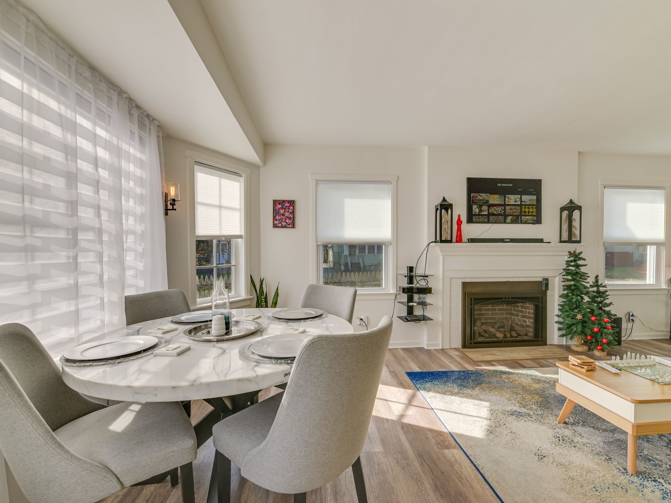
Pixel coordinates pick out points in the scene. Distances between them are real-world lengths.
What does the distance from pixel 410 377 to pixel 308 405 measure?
2363 mm

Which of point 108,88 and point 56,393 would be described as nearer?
point 56,393

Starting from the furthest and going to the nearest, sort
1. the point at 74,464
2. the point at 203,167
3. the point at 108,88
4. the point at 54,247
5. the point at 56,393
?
the point at 203,167 → the point at 108,88 → the point at 54,247 → the point at 56,393 → the point at 74,464

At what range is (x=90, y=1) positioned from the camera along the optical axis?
1.33 metres

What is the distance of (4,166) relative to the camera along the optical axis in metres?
1.36

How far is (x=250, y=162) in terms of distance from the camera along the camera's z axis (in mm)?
3926

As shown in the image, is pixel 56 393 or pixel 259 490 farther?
pixel 259 490

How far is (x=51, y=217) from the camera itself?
164cm

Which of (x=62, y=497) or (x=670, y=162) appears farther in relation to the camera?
(x=670, y=162)

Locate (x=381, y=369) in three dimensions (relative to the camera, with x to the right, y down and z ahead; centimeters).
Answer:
(17, 42, 118)

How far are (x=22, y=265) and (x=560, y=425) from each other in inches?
125

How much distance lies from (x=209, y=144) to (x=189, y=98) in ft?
3.71

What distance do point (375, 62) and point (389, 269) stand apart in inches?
99.0

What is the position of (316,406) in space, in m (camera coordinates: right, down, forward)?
(-0.06, 0.48, 1.03)

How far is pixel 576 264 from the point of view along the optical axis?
3913mm

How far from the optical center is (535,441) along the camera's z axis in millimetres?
2065

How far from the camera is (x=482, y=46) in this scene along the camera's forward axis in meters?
1.97

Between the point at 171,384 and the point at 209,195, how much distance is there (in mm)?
2782

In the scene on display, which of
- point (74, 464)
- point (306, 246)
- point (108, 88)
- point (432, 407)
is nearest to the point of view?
point (74, 464)

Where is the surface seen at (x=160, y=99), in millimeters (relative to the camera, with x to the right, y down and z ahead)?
(-1185, -1028, 2292)

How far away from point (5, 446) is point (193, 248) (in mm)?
2398

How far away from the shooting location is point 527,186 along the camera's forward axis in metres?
4.11

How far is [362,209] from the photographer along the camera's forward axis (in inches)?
163
